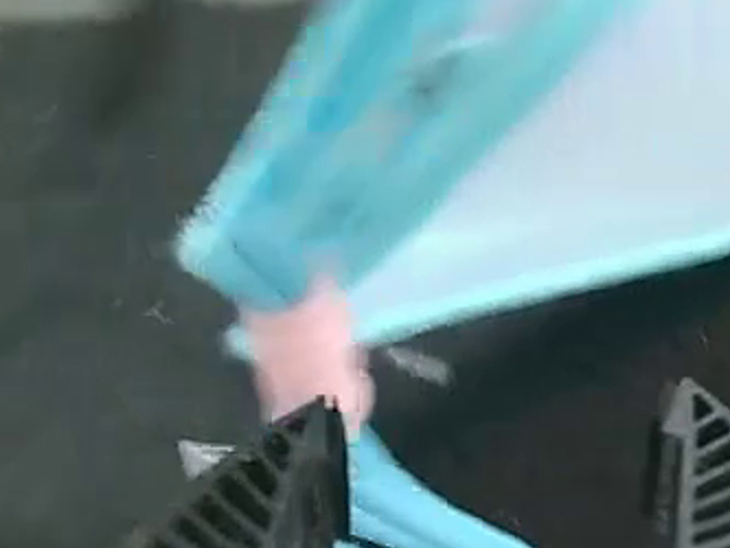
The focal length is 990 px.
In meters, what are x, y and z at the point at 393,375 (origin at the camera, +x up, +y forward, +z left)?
(-0.026, 0.255, -0.007)

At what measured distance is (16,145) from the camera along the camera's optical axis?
0.29 m

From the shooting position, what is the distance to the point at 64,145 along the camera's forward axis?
28.7 cm

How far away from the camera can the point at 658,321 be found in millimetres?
272

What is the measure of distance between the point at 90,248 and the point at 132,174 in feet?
0.09

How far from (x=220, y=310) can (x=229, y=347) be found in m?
0.01

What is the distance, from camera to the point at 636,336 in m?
0.27

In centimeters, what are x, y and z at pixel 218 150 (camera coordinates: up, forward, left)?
(3.6, 29.2, 4.2)

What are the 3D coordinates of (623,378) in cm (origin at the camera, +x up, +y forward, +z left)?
(-2.8, 26.1, -6.9)

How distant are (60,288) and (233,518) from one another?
166mm

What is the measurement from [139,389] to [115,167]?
7.1 centimetres

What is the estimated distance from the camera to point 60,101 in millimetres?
295

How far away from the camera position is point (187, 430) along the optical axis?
0.24m

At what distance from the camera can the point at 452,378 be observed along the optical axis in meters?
0.26

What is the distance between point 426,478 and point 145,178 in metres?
0.12

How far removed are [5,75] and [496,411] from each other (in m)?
0.17

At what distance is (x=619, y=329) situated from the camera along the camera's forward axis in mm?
269

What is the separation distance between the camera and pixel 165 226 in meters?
0.28
